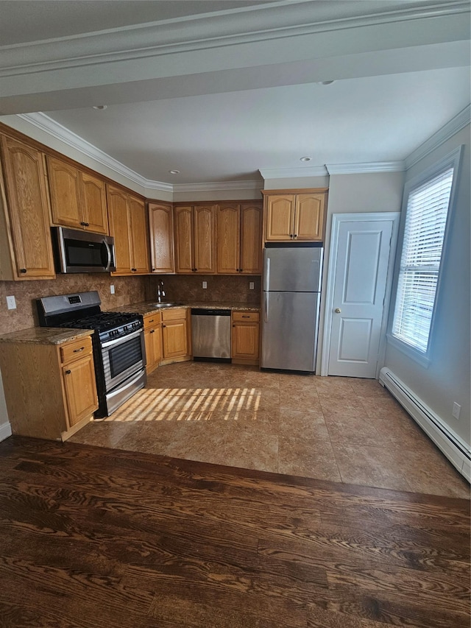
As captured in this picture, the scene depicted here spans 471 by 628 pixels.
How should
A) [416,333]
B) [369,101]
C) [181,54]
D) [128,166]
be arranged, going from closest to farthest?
[181,54] → [369,101] → [416,333] → [128,166]

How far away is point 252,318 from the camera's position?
151 inches

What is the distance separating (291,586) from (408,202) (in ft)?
11.6

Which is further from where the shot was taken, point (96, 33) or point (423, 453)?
point (423, 453)

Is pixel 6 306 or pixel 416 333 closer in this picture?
pixel 6 306

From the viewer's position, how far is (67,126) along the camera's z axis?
234 centimetres

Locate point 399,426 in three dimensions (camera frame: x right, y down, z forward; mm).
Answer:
(1567, 1078, 2443)

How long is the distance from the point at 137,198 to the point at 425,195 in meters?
3.52

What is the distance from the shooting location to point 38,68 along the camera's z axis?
1.52 metres

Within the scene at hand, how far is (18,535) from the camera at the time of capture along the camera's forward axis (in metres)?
1.45

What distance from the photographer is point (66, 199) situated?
251cm

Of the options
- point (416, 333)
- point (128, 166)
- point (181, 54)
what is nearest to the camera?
point (181, 54)

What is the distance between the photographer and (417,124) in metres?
2.27

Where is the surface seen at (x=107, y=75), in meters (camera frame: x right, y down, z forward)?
(-0.73, -1.36, 1.46)

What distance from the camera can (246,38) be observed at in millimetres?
1293

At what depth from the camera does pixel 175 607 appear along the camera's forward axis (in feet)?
3.74

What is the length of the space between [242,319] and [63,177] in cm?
266

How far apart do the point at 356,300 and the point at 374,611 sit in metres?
2.87

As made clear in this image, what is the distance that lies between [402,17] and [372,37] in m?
0.13

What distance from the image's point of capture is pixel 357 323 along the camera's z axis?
3424mm

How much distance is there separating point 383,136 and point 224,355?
10.7 feet

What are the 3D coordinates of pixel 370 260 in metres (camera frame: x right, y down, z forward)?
(1.72, -0.68, 3.25)

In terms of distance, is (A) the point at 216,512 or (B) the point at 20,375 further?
(B) the point at 20,375
